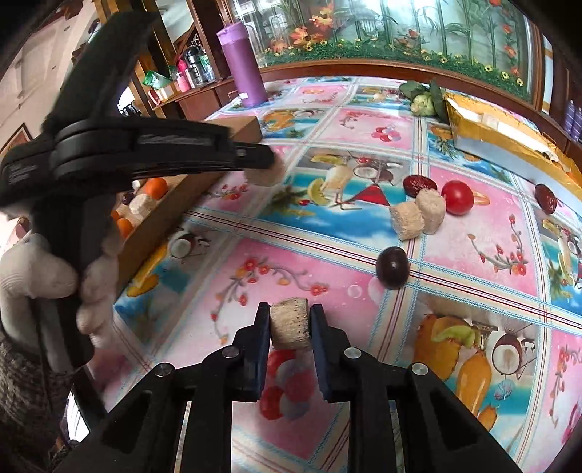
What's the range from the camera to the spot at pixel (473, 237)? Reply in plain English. The spot at pixel (473, 237) sits 14 cm from the camera.
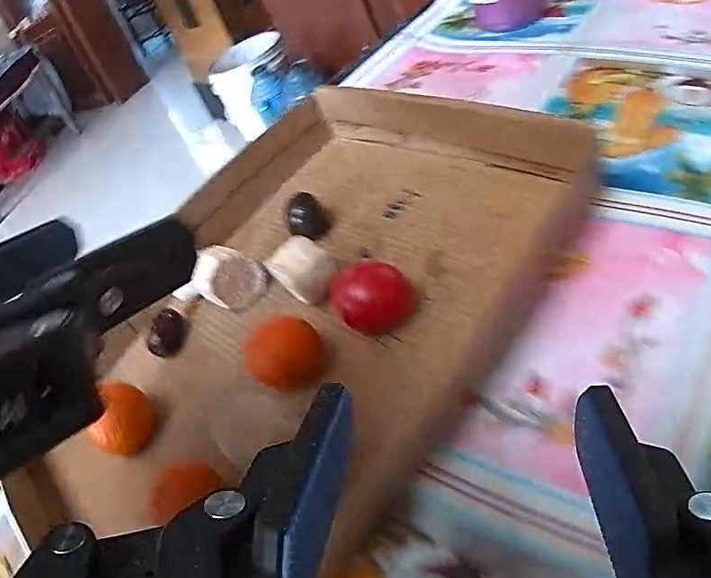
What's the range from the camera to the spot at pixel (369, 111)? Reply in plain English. The spot at pixel (369, 111) sits 33 cm from the camera.
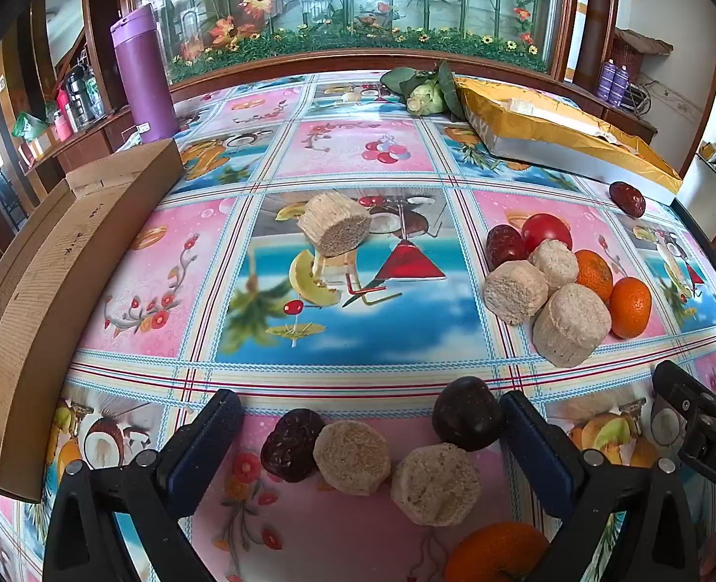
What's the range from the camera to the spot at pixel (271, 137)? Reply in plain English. The spot at pixel (271, 137) sits 28 cm from the camera.
